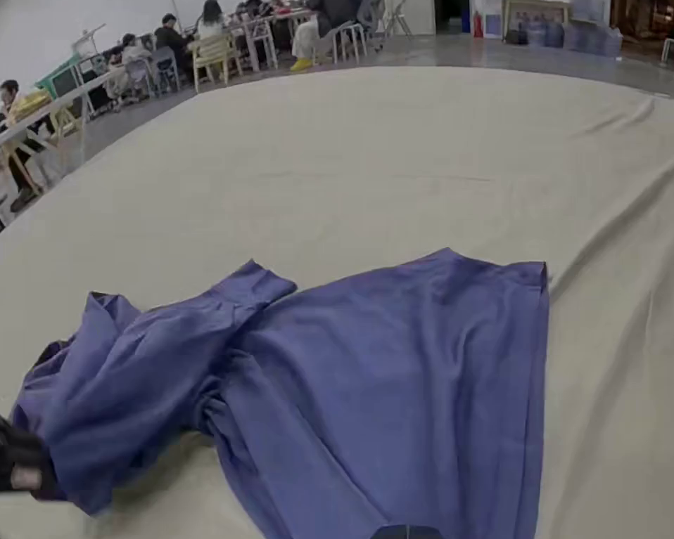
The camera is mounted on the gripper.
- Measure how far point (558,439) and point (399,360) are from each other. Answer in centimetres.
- 12.6 centimetres.
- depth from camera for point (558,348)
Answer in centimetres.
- 27.2 centimetres.
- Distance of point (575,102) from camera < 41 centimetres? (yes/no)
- No.
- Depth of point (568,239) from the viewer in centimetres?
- 37.6 centimetres.
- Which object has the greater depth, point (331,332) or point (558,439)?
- Point (331,332).
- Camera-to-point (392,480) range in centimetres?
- 21.3 centimetres.
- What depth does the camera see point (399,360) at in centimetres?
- 28.4 centimetres.
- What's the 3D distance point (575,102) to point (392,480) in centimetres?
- 92.6 centimetres.
